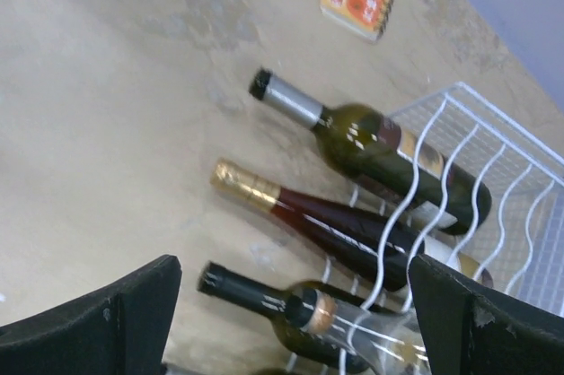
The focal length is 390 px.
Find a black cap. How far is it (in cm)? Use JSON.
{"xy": [260, 82], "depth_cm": 35.2}
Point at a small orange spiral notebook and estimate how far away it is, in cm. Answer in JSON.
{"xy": [368, 27], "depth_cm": 45.9}
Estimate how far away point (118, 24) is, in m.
0.360
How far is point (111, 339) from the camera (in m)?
0.094
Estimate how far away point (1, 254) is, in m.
0.320
